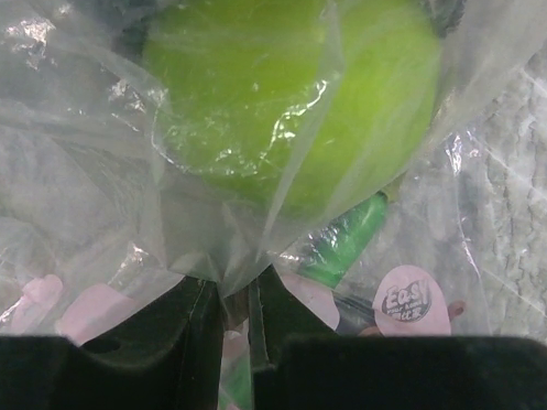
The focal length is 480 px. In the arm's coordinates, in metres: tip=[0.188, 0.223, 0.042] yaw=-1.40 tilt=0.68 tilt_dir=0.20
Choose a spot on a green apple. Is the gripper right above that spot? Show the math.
Green apple: pixel (292, 53)
Where the gripper would land: (242, 230)
Gap right in the picture ~ 0.018 m
Gap up in the picture ~ 0.061 m
Picture right, in the arm's axes = (cos(yaw), sin(yaw)) = (cos(-1.40), sin(-1.40)) = (0.170, -0.985)
Picture up, in the arm's axes = (-sin(yaw), cos(yaw)) = (0.985, 0.170)
Move = gap right * picture right + gap up * picture up = 0.018 * (0.170, -0.985) + 0.061 * (0.985, 0.170) = (0.063, -0.007) m
Goal = tip + move = (0.188, 0.223) + (0.063, -0.007) = (0.251, 0.216) m
Length of the move = sqrt(0.063**2 + (-0.007)**2) = 0.063 m
Lined up (within 0.02 m)? 0.063 >= 0.02, so no
